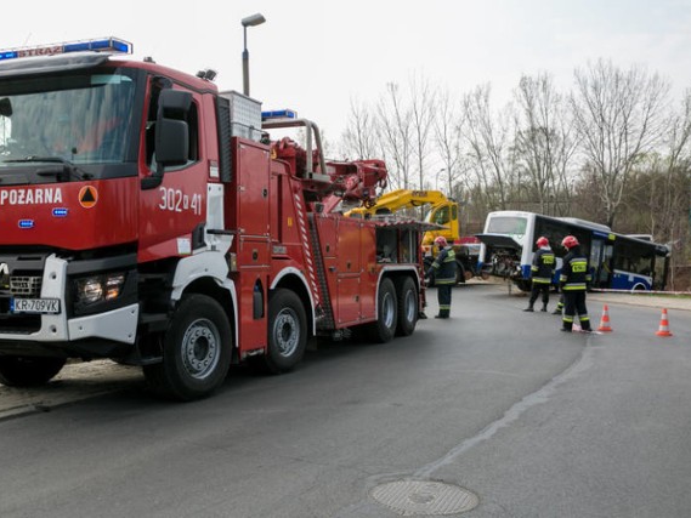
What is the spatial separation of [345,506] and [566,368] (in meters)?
5.69

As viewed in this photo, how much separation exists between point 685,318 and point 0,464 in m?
16.7

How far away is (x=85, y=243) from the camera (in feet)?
17.9

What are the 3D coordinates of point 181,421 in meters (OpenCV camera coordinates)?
(-1.45, 1.44, 5.88)

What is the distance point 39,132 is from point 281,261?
10.4ft

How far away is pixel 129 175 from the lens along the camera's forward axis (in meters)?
5.74

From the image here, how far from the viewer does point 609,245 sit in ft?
89.2

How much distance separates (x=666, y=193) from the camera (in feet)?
143

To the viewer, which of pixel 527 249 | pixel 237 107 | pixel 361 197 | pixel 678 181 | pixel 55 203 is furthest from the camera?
pixel 678 181

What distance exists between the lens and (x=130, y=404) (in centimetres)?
653

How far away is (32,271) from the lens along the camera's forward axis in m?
5.52

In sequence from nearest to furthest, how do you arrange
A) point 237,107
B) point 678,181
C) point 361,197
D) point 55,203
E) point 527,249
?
point 55,203, point 237,107, point 361,197, point 527,249, point 678,181

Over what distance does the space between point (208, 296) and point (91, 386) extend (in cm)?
189

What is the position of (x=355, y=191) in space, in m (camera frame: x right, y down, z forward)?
(0.17, -1.19, 11.65)

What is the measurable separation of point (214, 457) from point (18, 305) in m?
2.17

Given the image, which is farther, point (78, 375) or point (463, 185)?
point (463, 185)

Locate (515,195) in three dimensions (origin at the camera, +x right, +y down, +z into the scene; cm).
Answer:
(1322, -491, 5192)

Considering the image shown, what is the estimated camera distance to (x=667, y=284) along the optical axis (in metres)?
31.0

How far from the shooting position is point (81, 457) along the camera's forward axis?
4.84 metres

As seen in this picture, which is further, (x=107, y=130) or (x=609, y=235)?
(x=609, y=235)

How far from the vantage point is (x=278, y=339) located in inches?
318

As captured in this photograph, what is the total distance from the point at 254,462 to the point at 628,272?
88.4 feet

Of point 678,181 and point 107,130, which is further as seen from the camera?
point 678,181
